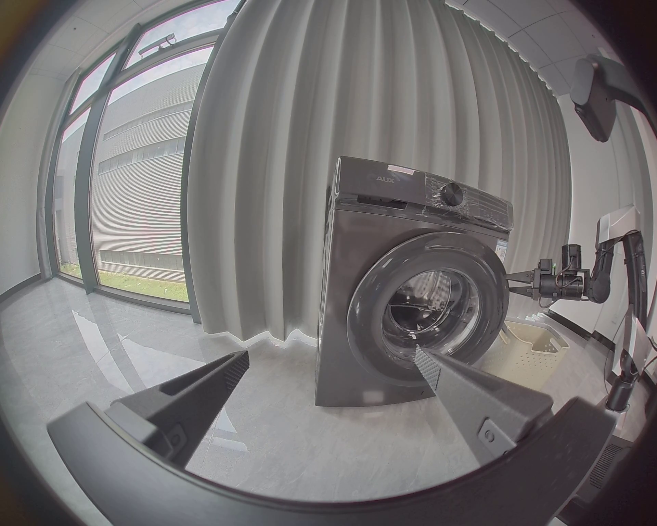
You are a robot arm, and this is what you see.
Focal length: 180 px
> Can you tell how far the spot at pixel 450,221 is from the camera?
A) 15.6 inches
B) 22.7 inches
C) 33.1 inches
A
> I need to know: is the spot at pixel 423,143 over 70 inches from the camera?
A) No
B) Yes
A
> Pick the farther one: the spot at pixel 185,261 or the spot at pixel 374,420.
A) the spot at pixel 374,420
B) the spot at pixel 185,261
B
> How far does the spot at pixel 162,274 lie from the point of view of this shot?
A) 86.6 inches
B) 41.2 inches
C) 19.6 inches
D) 9.3 inches
B
> Does the gap between the lens and the spot at pixel 355,208 exceed 30 inches?
A) No
B) Yes
A
> Quick sanity check: the spot at pixel 388,404 more than 60 inches out from the camera?
A) Yes
B) No
B
> In three-dimensional space, how far apart are the spot at pixel 185,261 and the spot at pixel 162,274?
A) 20.3 inches
B) 33.0 inches
A
